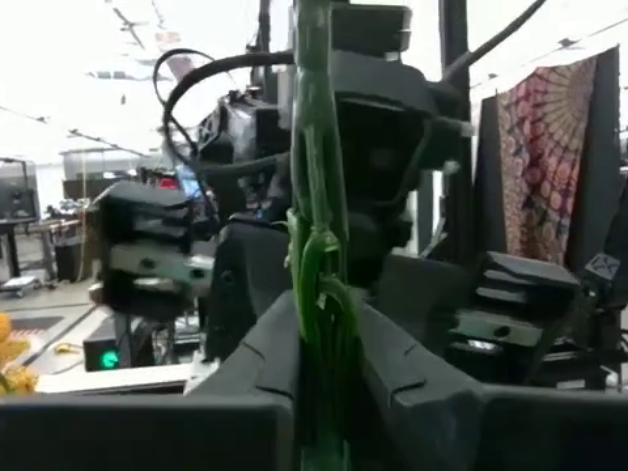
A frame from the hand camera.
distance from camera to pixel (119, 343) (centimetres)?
176.0 centimetres

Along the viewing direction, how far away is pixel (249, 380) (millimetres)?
61 millimetres

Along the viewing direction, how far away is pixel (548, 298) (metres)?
0.182 metres

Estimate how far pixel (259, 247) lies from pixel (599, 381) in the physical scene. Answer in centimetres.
78.5 centimetres

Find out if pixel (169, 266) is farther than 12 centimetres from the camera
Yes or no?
yes

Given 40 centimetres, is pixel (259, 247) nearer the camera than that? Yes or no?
yes

